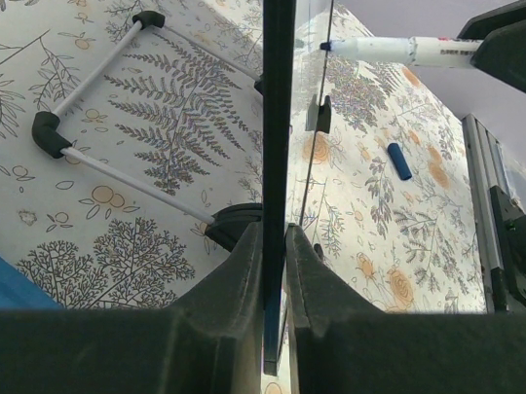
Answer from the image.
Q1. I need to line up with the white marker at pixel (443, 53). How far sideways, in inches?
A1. That's 2.3 inches to the right.

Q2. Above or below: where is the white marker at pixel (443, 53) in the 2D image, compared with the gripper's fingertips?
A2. The white marker at pixel (443, 53) appears above the gripper's fingertips in the 2D image.

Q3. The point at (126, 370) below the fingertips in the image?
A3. Yes.

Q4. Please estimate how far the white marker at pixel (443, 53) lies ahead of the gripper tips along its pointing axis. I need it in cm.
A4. Roughly 4.9 centimetres.

